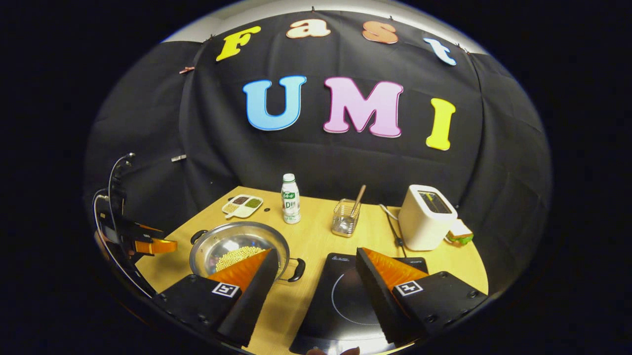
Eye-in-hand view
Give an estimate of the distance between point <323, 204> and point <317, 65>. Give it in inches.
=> 31.0 in
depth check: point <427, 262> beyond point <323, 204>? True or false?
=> false
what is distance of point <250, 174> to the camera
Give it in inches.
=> 33.3 in
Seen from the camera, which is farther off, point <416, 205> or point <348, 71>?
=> point <348, 71>
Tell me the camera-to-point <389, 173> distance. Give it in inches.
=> 29.7 in
